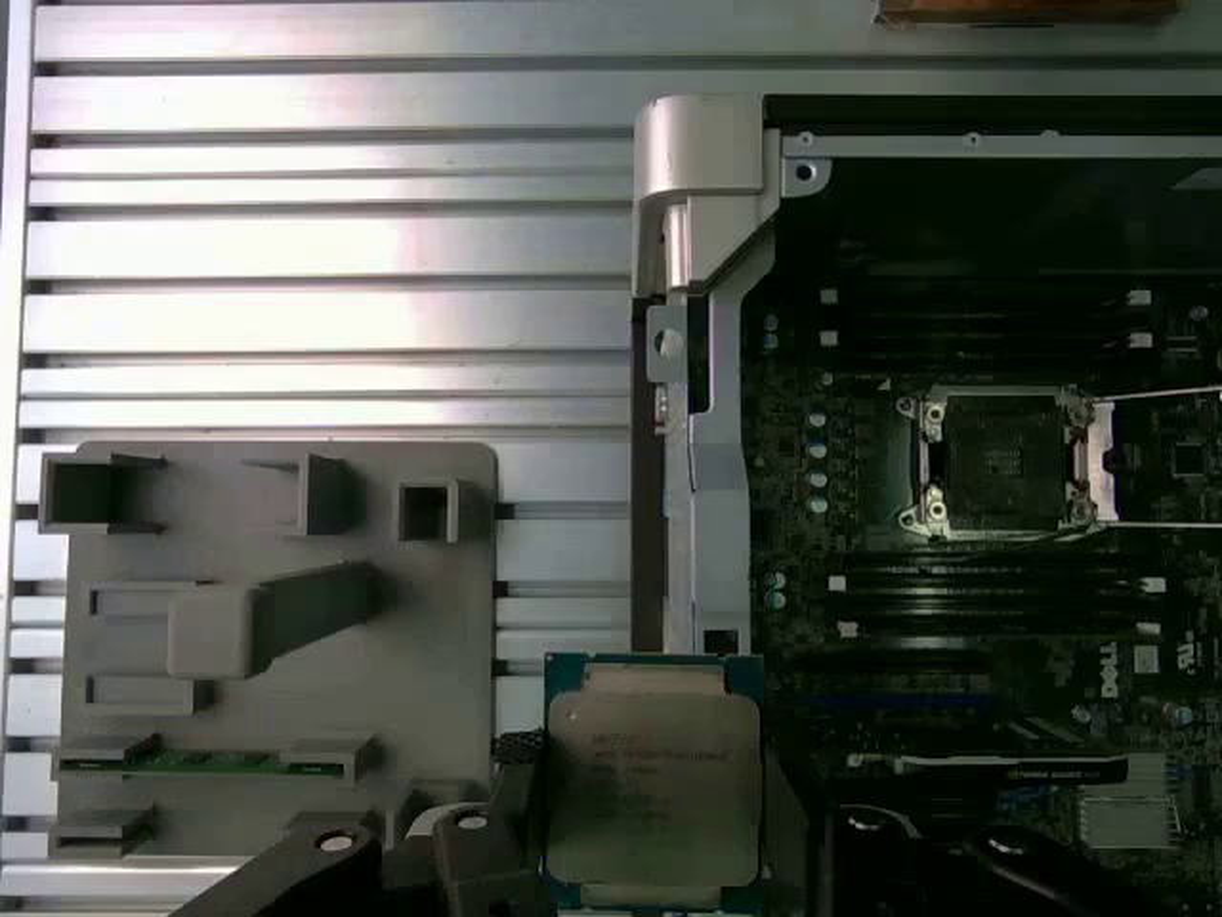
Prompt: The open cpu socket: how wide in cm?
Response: 9.4 centimetres

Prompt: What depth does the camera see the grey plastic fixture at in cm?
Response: 25.6 centimetres

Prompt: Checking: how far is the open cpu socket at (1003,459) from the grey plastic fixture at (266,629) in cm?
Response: 33.7 centimetres

